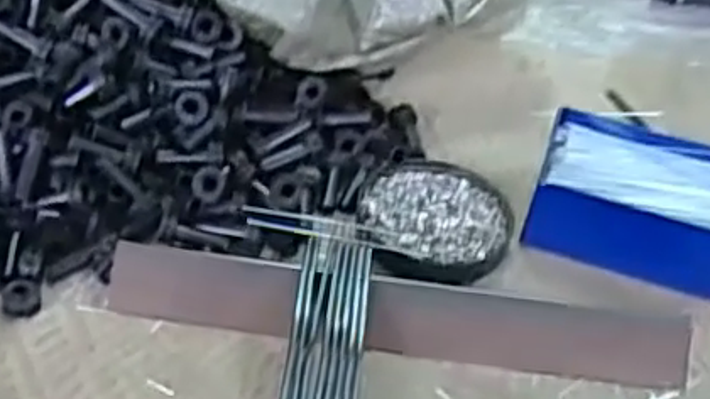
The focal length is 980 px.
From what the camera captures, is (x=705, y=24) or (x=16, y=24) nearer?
(x=16, y=24)

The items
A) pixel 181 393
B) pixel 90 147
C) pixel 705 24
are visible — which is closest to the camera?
pixel 181 393

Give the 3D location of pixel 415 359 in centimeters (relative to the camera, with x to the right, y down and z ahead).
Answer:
(2.9, 7.8, 48.3)

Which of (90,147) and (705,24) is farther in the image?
(705,24)

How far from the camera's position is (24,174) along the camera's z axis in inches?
19.75

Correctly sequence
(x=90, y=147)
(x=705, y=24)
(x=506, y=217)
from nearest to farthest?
(x=90, y=147) < (x=506, y=217) < (x=705, y=24)

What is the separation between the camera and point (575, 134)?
57.7 centimetres

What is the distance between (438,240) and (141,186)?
0.540ft

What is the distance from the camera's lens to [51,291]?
48.8cm

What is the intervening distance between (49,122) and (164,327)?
129 mm

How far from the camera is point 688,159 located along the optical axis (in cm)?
57.1

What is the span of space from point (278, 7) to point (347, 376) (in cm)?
22.3

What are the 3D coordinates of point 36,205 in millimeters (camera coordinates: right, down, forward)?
(-168, 3, 500)

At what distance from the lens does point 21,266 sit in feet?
1.57

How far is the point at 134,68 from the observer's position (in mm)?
541

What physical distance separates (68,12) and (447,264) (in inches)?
10.16

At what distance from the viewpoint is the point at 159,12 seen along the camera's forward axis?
21.84 inches

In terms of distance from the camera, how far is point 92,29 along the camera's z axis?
551mm

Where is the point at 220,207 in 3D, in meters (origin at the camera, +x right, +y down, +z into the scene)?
(-0.073, 0.004, 0.522)

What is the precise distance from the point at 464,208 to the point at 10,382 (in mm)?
265

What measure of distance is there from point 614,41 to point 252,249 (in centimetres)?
37.2

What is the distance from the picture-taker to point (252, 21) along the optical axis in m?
0.57
